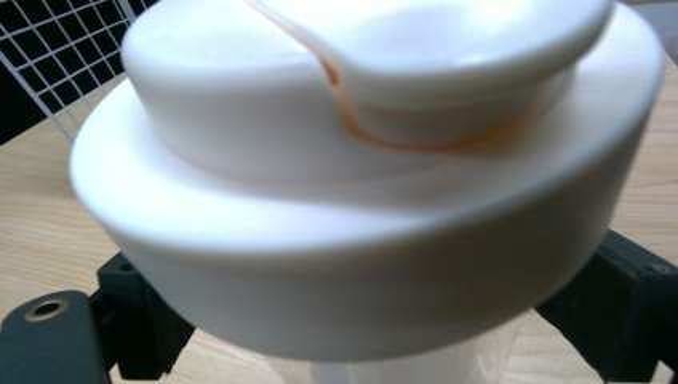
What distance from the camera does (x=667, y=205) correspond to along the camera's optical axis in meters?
0.215

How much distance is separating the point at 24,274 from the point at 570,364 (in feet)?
1.280

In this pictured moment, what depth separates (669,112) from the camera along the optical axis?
0.279 meters

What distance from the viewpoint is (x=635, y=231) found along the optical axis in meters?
0.207

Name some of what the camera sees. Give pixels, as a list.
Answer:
- lid (360,199)

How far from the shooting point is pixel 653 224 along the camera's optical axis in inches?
8.18

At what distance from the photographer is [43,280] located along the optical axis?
276 millimetres

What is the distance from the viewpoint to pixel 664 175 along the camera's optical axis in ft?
0.765

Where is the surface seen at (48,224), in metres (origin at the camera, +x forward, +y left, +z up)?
(0.332, 0.279, -0.032)

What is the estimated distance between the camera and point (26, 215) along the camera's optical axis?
1.157ft

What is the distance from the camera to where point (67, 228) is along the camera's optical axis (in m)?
0.322

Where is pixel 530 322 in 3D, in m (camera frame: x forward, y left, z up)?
(0.180, -0.100, -0.068)
